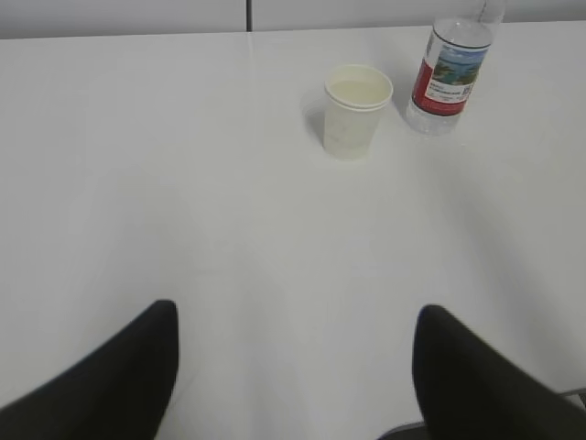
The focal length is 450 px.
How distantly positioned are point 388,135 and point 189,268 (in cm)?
28.9

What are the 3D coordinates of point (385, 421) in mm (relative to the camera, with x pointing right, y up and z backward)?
(66, -155, -325)

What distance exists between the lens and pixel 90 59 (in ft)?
2.012

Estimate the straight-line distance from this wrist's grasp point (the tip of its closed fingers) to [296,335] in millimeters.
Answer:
255

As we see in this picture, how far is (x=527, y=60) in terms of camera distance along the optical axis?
683 millimetres

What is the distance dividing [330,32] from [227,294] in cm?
48.4

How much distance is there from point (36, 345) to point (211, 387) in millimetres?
139

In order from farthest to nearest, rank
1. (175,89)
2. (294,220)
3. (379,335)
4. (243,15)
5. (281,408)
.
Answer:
(243,15) → (175,89) → (294,220) → (379,335) → (281,408)

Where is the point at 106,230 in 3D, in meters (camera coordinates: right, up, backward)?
(-0.174, -0.024, -0.423)

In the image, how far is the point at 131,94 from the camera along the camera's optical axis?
566mm

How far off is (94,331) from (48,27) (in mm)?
509

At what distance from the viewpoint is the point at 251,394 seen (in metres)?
0.332

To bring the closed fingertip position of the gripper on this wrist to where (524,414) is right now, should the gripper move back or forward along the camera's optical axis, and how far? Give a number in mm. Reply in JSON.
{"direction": "back", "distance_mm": 47}

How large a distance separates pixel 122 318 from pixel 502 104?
0.528 metres

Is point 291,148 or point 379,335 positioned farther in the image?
point 291,148

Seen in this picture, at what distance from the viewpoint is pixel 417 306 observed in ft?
1.277

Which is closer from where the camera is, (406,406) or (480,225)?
(406,406)

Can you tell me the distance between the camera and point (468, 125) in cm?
56.7

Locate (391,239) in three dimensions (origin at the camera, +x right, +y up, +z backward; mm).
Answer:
(95, -34, -437)

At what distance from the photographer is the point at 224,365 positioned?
345 millimetres

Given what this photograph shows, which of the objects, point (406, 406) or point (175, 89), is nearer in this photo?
point (406, 406)

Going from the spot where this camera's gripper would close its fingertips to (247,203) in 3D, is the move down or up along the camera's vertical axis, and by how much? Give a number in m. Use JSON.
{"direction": "up", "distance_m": 0.033}

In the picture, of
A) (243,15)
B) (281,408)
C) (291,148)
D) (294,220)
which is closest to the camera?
(281,408)

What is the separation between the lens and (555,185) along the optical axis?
502 millimetres

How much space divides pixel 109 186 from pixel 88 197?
23mm

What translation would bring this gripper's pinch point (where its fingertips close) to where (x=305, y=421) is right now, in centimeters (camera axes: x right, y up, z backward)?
(0.6, -12.2, -20.1)

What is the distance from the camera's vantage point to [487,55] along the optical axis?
2.258ft
